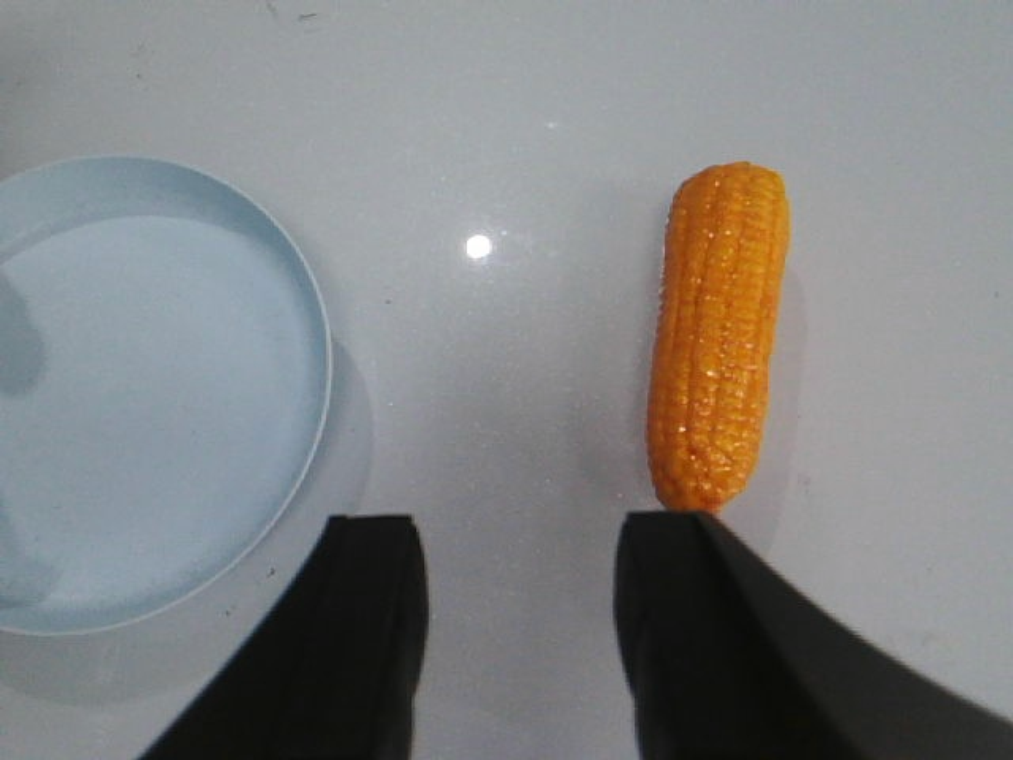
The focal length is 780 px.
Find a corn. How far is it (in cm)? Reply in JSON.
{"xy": [725, 238], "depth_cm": 27.4}
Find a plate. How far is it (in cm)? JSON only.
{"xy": [166, 339], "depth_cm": 34.4}
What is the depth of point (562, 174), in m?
0.348
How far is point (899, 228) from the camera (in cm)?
31.4
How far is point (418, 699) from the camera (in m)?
0.273
